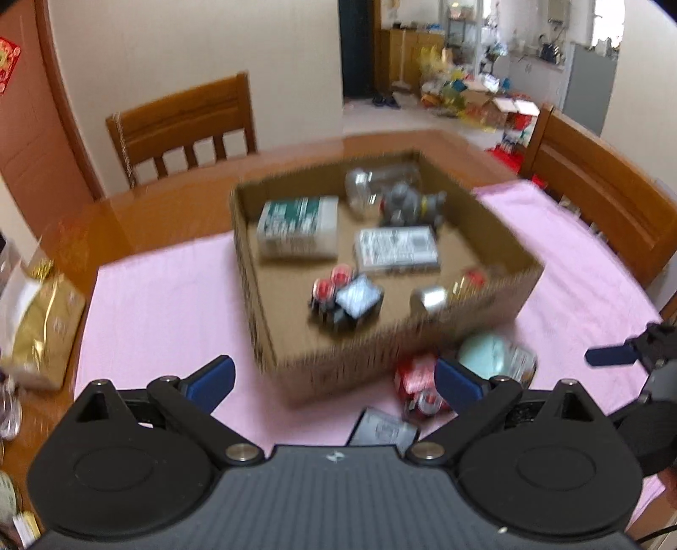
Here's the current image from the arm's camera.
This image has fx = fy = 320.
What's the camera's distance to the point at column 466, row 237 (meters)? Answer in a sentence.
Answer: From the lens, the point at column 466, row 237 is about 0.34m away.
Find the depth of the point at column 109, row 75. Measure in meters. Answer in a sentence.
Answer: The point at column 109, row 75 is at a depth of 1.21m.
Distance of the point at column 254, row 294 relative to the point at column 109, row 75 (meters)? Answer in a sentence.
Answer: The Euclidean distance from the point at column 109, row 75 to the point at column 254, row 294 measures 2.05m.
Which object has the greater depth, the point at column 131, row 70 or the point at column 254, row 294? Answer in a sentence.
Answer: Between the point at column 131, row 70 and the point at column 254, row 294, the greater distance from the camera belongs to the point at column 131, row 70.
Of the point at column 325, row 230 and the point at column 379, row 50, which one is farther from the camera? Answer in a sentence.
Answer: Of the pair the point at column 379, row 50 and the point at column 325, row 230, the one farther out is the point at column 379, row 50.
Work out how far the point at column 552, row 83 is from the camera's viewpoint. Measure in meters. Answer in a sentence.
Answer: The distance from the camera to the point at column 552, row 83 is 2.75m.
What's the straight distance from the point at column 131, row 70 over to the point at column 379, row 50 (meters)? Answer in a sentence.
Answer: distance from the point at column 131, row 70 to the point at column 379, row 50 is roughly 2.88m
